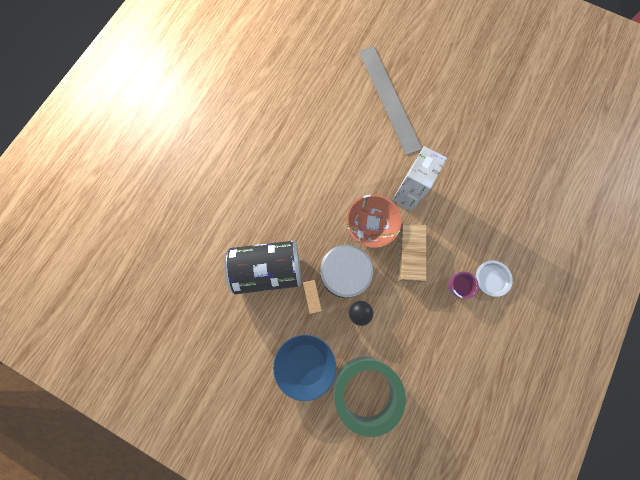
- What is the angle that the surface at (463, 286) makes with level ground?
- 1°
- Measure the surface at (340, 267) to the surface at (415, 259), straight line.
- 123 mm
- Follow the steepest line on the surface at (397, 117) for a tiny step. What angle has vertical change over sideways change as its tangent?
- 0°
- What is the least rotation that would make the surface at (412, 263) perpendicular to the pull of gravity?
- 0°
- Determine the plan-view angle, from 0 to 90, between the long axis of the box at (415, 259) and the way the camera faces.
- 3°
